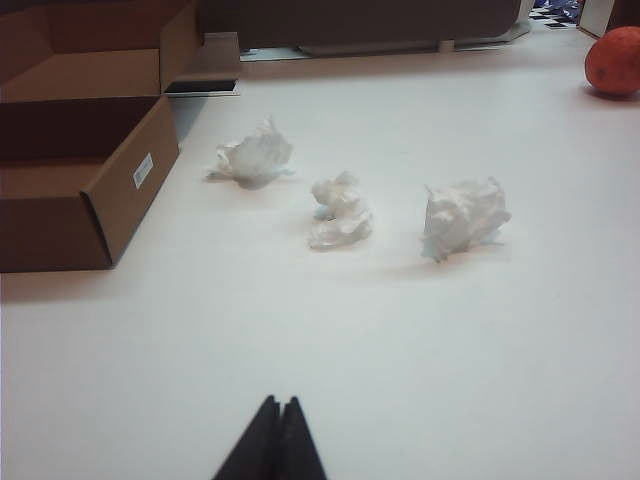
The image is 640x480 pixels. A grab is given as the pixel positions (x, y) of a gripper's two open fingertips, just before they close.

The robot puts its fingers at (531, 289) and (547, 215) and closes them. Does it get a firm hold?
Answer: No

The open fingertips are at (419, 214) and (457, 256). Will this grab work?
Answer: Yes

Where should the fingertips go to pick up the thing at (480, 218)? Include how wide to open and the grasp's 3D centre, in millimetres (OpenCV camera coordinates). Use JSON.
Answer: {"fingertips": [[411, 229], [514, 221]], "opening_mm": 75, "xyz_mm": [100, -10, 333]}

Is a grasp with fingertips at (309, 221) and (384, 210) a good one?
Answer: Yes

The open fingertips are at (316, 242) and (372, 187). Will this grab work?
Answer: Yes

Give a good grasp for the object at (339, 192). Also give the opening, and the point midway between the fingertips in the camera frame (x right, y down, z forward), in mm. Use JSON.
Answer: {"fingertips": [[314, 219], [378, 209]], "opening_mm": 53, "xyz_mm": [17, -19, 359]}

